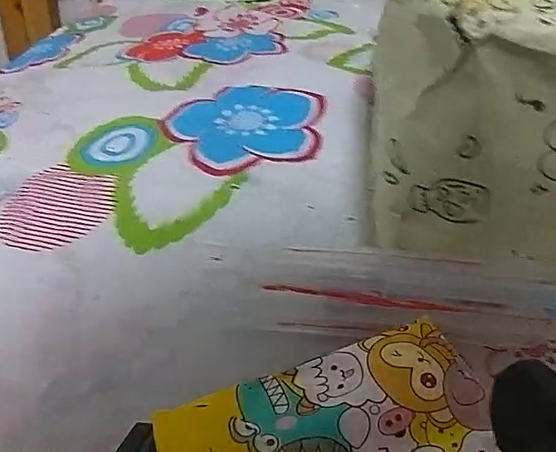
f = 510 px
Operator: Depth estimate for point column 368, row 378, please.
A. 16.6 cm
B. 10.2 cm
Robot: B
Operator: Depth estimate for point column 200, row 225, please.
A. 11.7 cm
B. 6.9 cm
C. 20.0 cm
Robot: C
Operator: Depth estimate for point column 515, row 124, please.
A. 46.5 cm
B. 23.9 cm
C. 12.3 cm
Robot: C
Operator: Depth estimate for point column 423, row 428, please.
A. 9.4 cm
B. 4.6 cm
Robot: A
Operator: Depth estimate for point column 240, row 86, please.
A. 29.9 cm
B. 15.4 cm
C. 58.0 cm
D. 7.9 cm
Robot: A
